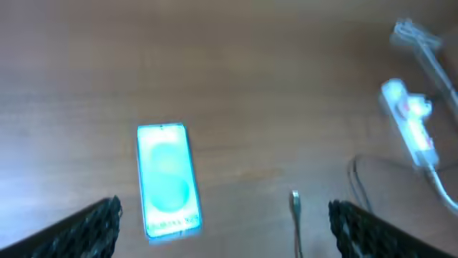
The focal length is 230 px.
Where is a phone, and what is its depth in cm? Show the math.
Location: (170, 206)
Edge pixels: (159, 125), (174, 237)
Apparent span = √((174 − 159)² + (237 − 125)²) = 113 px
Actual span ≈ 15.2 cm
Distance = focal length × actual span / apparent span = 230 × 15.2 / 113 = 30.9 cm
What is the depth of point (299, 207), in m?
0.37
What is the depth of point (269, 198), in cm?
35.7
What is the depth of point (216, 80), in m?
0.41
